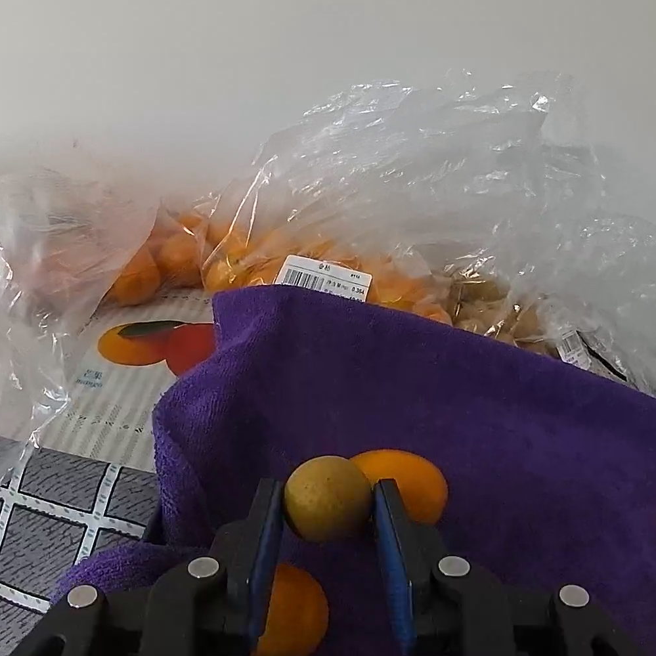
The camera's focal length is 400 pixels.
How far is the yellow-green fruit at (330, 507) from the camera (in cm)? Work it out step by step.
Actual size: about 2.4 cm
Opposite edges: (318, 457), (338, 538)
Apparent size = sqrt((338 - 318)^2 + (538 - 457)^2) = 83 px
Distance from the camera = focal length * actual size / apparent size = 400 * 2.4 / 83 = 11.6 cm
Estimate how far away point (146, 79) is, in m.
0.230
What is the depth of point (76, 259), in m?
0.180
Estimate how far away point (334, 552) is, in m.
0.141
